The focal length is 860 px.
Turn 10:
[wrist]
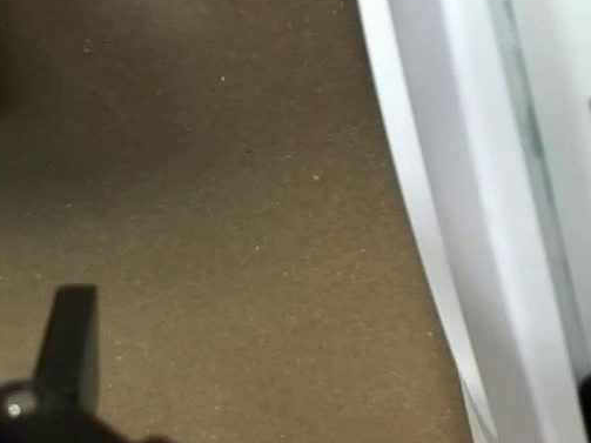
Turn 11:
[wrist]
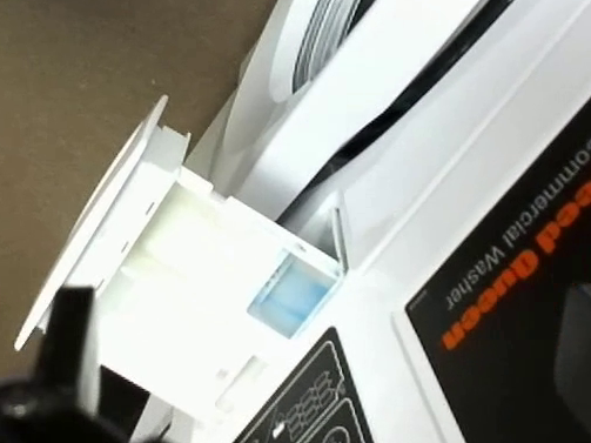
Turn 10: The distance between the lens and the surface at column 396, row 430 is 1.04 m.
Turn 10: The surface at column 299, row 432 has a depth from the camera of 1.03 m.
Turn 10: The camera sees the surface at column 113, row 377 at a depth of 0.98 m.
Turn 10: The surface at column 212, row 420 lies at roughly 1.01 m from the camera.
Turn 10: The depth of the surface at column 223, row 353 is 0.99 m.
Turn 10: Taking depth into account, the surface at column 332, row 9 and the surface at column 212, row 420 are 0.49 m apart.
